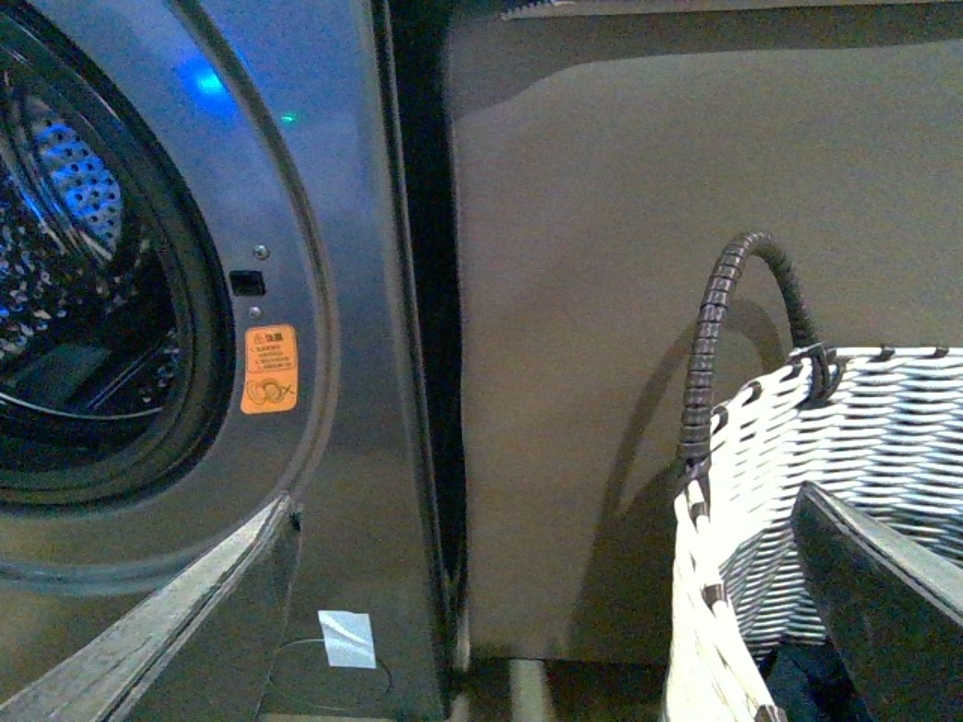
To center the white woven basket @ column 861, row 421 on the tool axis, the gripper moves 0.223 metres right and 0.140 metres down.
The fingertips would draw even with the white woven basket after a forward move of 0.223 metres.
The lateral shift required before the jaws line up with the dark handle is 0.112 metres right.
